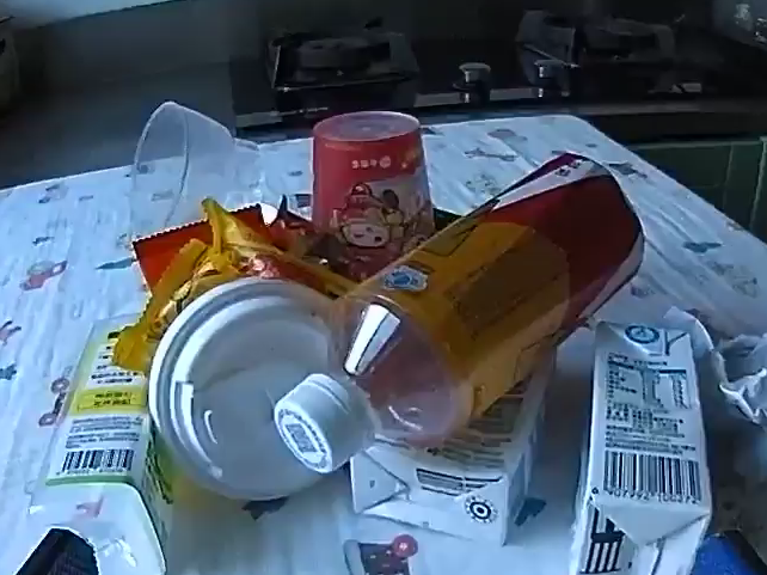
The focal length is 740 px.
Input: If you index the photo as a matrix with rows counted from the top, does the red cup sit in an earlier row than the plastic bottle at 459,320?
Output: yes
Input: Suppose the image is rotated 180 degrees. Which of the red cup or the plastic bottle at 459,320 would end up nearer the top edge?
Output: the plastic bottle
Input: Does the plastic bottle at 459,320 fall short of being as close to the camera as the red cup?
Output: no
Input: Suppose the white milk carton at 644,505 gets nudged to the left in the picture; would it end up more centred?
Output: yes
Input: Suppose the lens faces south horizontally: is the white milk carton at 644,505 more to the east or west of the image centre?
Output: west
